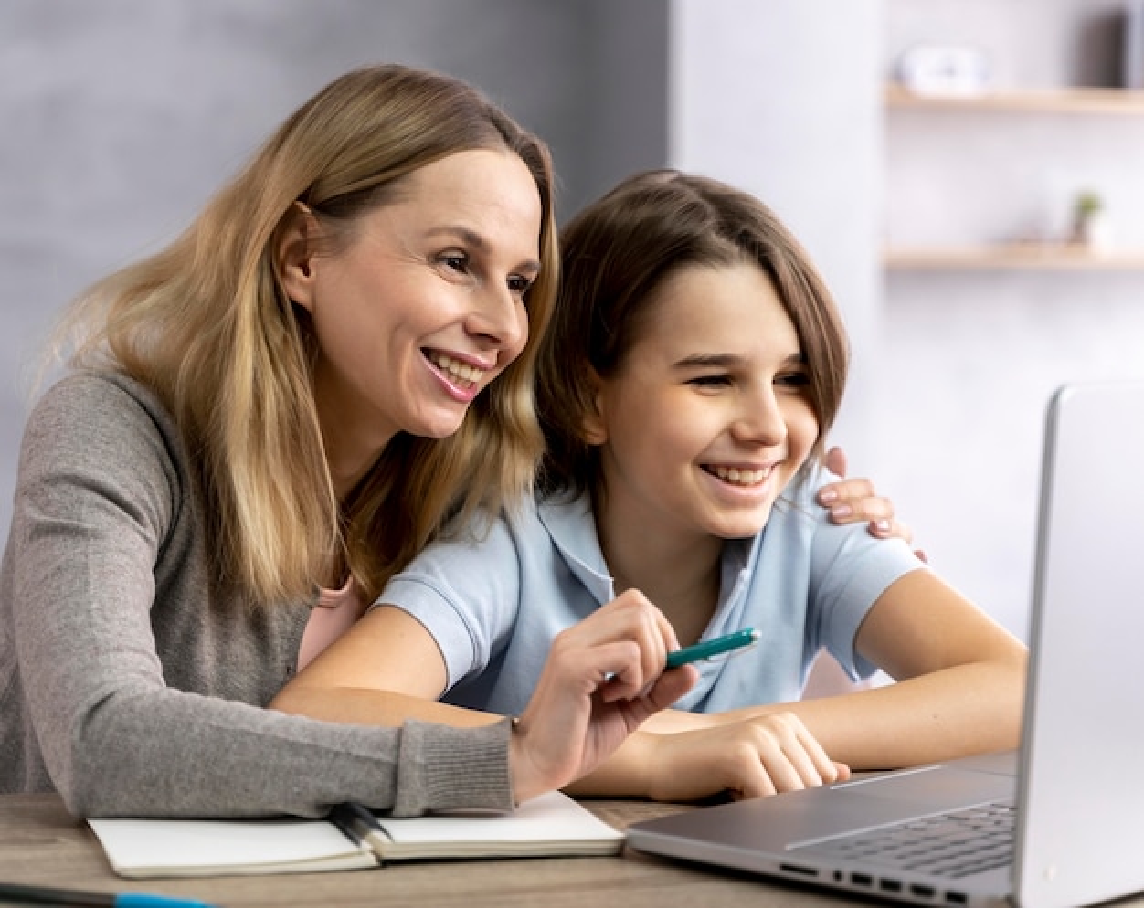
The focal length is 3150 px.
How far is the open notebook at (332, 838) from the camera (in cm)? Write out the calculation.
Edge pixels: (103, 852), (605, 822)
Actual size ≈ 27.5 cm
Apparent size = √((605 − 103)² + (852 − 822)²) = 503 px
Distance from the camera = focal length × actual size ÷ apparent size = 3150 × 27.5 ÷ 503 = 172.2 cm
